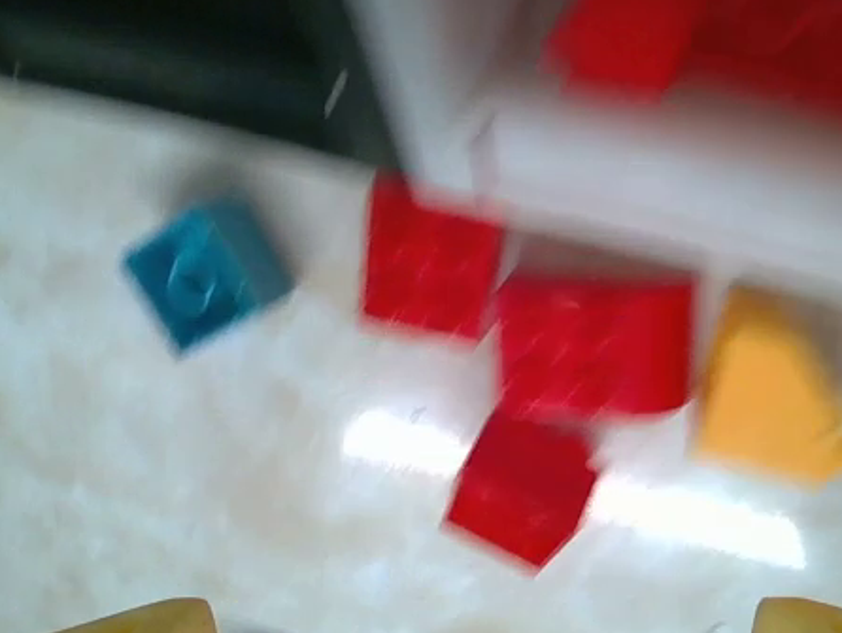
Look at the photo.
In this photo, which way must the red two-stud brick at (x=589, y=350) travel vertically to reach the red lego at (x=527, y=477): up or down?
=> down
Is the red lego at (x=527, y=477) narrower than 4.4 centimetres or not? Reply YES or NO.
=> YES
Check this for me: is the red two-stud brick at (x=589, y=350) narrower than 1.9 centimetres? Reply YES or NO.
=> NO
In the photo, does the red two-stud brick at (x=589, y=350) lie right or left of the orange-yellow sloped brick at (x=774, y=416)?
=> left
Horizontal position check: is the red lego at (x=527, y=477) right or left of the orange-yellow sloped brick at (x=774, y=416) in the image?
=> left
